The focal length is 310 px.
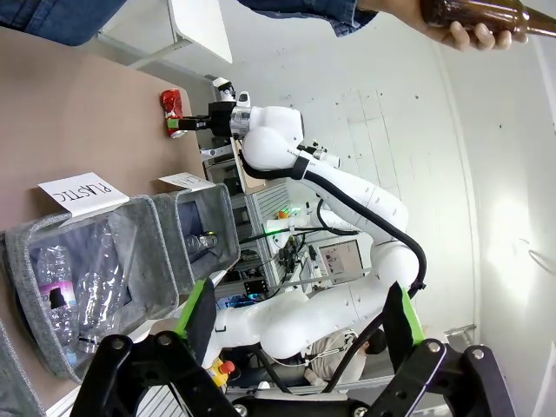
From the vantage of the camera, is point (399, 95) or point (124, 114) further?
point (399, 95)

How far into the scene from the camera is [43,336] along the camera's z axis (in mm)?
286

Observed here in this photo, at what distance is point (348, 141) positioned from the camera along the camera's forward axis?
2703 mm

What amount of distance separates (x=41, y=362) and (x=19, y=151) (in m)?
0.290

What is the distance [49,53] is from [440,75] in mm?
2927

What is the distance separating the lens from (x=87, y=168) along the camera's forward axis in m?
0.462

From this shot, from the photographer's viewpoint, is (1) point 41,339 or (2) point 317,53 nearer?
(1) point 41,339

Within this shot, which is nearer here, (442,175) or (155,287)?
(155,287)

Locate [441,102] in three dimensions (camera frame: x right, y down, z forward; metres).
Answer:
(1.433, -1.118, 2.464)

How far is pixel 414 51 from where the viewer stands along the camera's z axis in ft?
7.772

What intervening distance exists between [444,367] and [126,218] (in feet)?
1.800

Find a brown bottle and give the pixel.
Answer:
(478, 13)

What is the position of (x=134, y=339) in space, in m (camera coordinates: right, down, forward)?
(-0.237, 0.180, 0.434)

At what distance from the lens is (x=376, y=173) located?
2.744 meters

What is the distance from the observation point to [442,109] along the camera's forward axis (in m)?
2.481

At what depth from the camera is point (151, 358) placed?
9.6 centimetres

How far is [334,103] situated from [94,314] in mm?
2629

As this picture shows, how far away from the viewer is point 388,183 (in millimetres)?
2751
